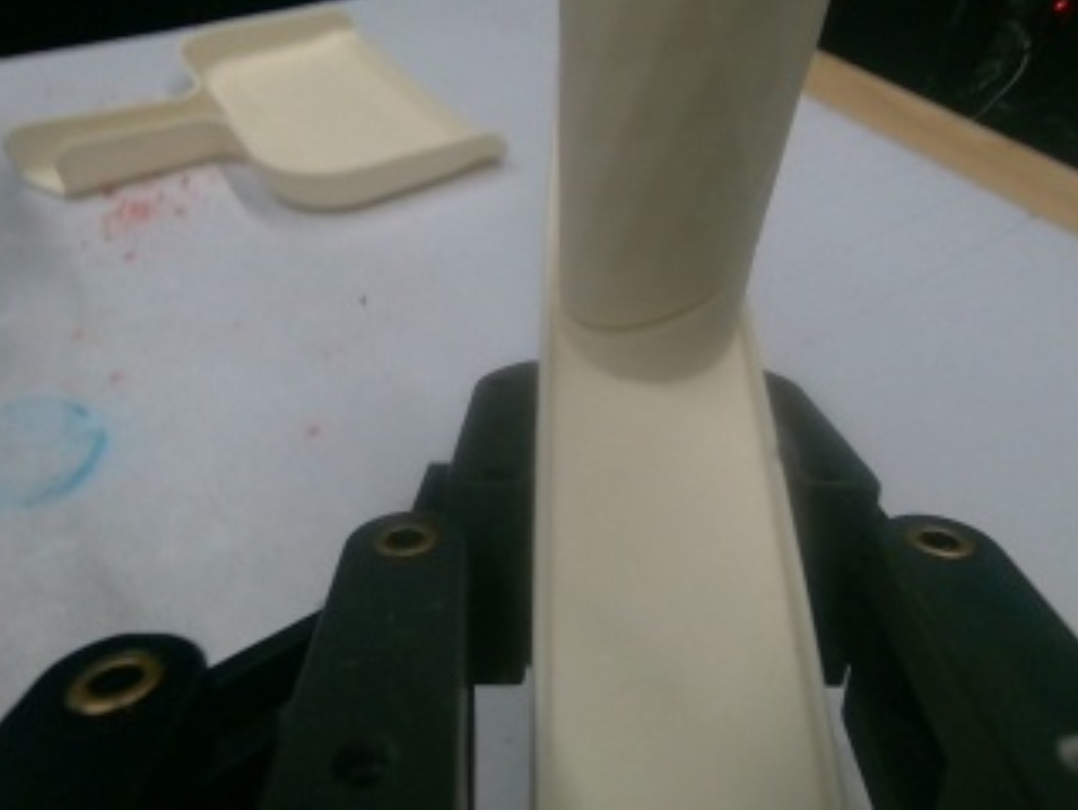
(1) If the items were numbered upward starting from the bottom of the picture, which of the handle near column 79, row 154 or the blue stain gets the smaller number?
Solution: The blue stain
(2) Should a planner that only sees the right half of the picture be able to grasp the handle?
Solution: No
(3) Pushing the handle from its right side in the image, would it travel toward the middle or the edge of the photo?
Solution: The edge
